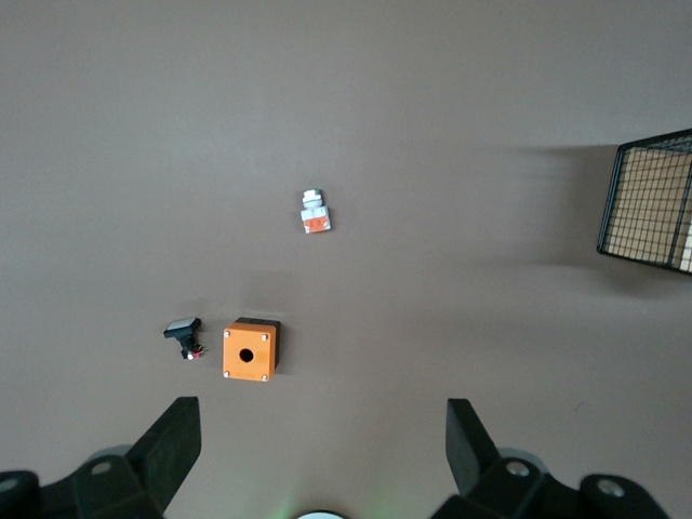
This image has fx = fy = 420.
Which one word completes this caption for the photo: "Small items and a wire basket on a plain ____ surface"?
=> Grey
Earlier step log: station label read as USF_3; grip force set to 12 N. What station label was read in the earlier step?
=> The station label was read as USF_3.
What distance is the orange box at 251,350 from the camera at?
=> about 63.2cm
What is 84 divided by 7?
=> 84 divided by 7 is 12.
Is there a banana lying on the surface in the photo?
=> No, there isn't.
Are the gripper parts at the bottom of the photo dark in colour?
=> Yes, they're black.
